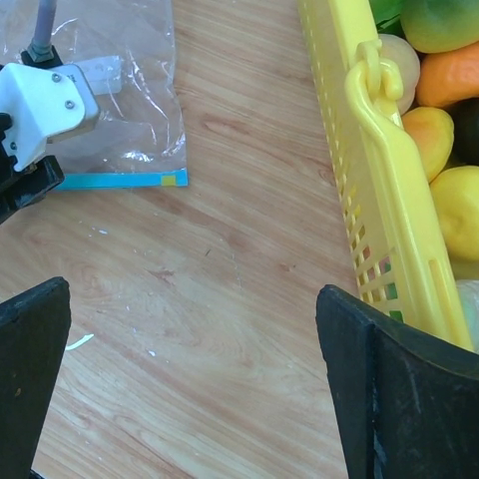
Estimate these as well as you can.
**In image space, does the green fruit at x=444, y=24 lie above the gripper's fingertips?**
Yes

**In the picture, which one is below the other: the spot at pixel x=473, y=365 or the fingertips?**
The spot at pixel x=473, y=365

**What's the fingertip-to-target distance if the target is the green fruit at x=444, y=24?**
About 307 millimeters

